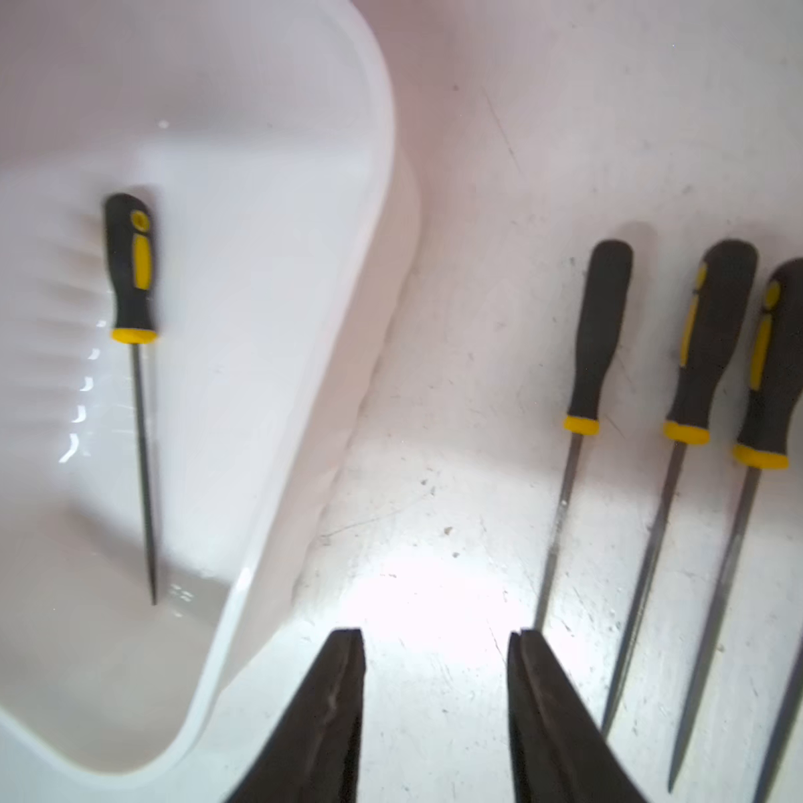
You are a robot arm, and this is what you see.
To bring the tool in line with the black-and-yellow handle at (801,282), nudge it right.
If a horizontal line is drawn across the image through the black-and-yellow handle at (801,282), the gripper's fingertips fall below it.
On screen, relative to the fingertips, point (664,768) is lower.
